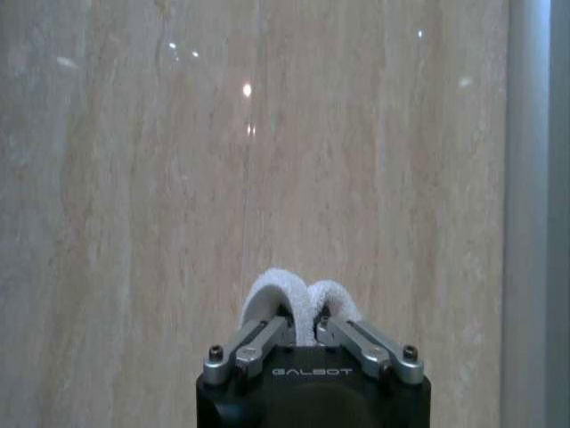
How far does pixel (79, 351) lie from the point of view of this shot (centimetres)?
Its depth is about 23.0 centimetres.
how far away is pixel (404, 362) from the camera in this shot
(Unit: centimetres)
The camera is 11.6 centimetres from pixel (404, 362).
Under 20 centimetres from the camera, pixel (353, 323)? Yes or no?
yes
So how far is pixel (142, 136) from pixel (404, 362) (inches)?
9.1 inches or so.
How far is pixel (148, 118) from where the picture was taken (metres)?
It's 0.244 metres away.
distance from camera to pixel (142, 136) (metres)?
It's 0.242 metres away.
